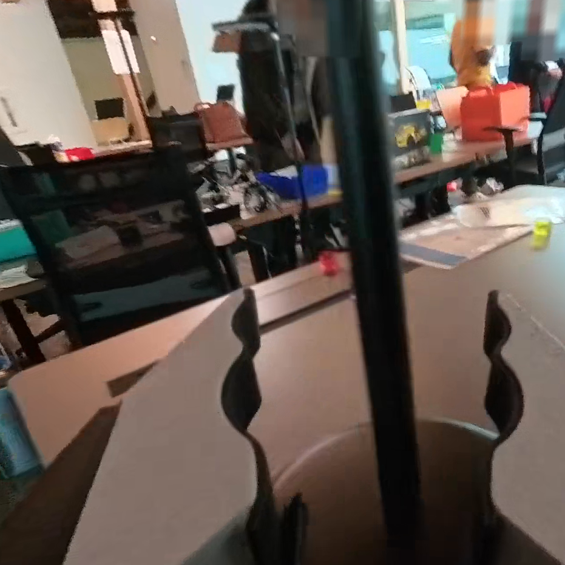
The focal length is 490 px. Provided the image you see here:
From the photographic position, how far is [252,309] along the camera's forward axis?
0.130 meters

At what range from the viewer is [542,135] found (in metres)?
2.612

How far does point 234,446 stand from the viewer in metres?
0.082

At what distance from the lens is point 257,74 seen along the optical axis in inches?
107.30

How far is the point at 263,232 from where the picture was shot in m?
2.177

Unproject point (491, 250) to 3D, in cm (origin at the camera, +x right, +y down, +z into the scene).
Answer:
(38.5, -5.3, 84.2)

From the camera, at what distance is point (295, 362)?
60.9 centimetres

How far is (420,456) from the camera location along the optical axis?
36.2 centimetres

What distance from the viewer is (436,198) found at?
10.348ft

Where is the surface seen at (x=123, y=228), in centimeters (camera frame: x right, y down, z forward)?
(-41.0, -12.9, 150.2)

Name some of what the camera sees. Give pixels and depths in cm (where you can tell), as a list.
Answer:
- black chair [111, 234]: 150.5 cm
- yellow block [542, 231]: 87.5 cm
- black upright pole [345, 77]
- red block [330, 264]: 90.1 cm
